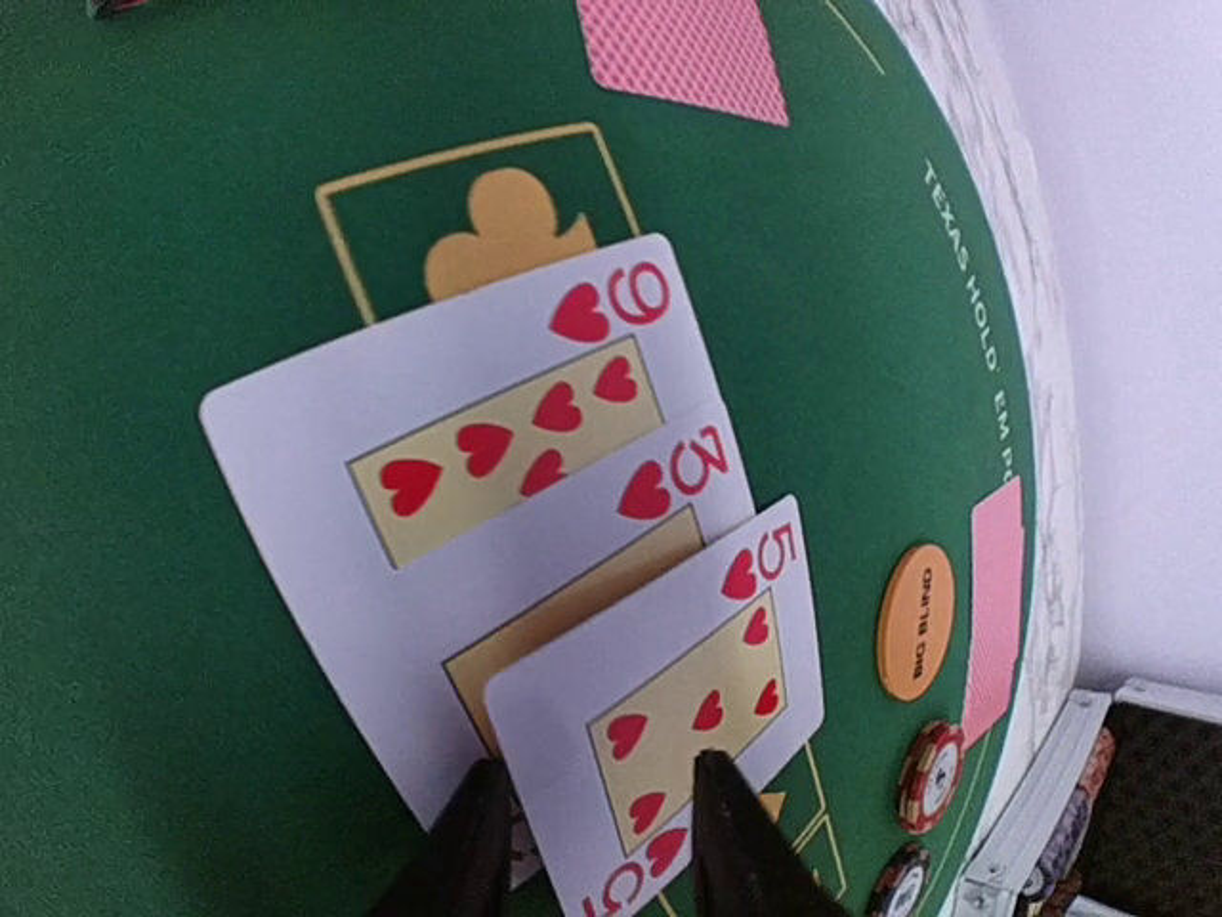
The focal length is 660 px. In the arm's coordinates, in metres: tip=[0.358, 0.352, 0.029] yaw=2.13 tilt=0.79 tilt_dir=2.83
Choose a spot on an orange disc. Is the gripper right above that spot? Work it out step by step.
Orange disc: pixel (919, 602)
Going straight down, the gripper lands at: (556, 760)
Error right in the picture ≈ 0.130 m
Error up in the picture ≈ 0.007 m
Picture right, in the arm's axes = (cos(yaw), sin(yaw)) = (cos(2.13), sin(2.13)) = (-0.531, 0.848)
Picture up, in the arm's axes = (-sin(yaw), cos(yaw)) = (-0.848, -0.531)
Move = error right × picture right + error up × picture up = 0.130 × (-0.531, 0.848) + 0.007 × (-0.848, -0.531) = (-0.075, 0.107) m
New position = tip + move = (0.358, 0.352) + (-0.075, 0.107) = (0.283, 0.459) m
Distance to move = √((-0.075)² + 0.107²) = 0.131 m
Lined up (within 0.02 m)? 0.131 ≥ 0.02, so no
